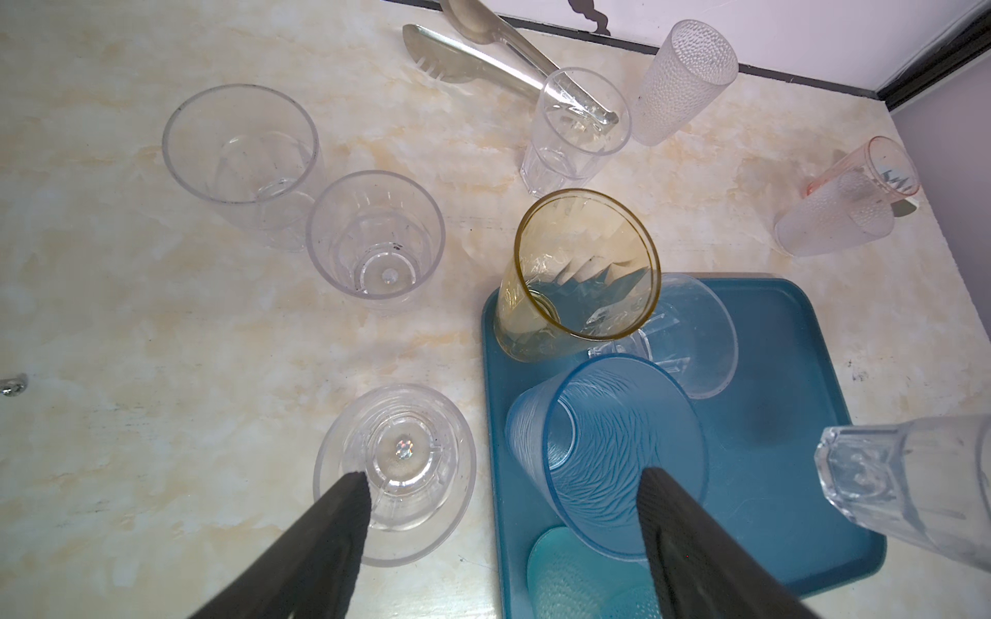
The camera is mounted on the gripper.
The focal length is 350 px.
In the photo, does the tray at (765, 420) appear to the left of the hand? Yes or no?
no
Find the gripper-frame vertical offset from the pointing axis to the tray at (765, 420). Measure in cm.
16.8 centimeters down
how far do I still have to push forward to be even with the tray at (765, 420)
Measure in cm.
19.0 centimeters
